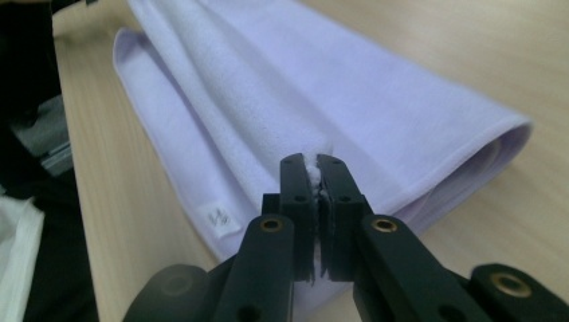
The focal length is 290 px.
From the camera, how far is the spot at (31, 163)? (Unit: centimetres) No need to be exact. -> 46 centimetres.
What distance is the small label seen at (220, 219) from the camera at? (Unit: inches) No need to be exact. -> 7 inches.
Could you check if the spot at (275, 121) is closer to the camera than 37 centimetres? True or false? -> True.
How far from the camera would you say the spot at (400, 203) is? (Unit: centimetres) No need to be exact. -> 13 centimetres.
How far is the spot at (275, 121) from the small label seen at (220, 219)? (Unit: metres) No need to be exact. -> 0.08 metres.
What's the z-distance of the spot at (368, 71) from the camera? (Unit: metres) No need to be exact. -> 0.22 metres.
